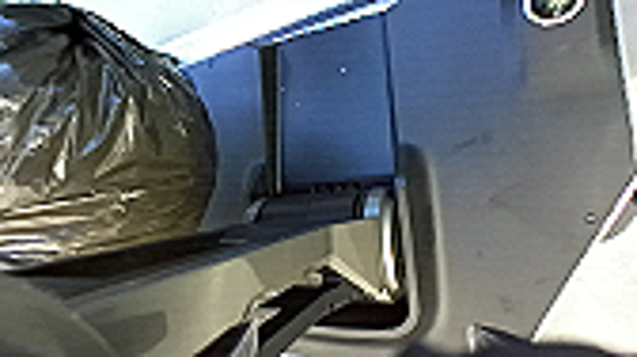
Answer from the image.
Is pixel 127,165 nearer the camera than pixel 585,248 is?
Yep

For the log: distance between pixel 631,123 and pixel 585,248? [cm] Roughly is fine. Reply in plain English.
A string stretched from pixel 631,123 to pixel 585,248 would measure 13 cm.

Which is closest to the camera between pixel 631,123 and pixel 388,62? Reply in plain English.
Comparing how far pixel 631,123 and pixel 388,62 are from the camera, the nearer is pixel 631,123.

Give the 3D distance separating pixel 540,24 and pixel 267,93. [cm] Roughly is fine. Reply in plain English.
The distance of pixel 540,24 from pixel 267,93 is about 36 cm.

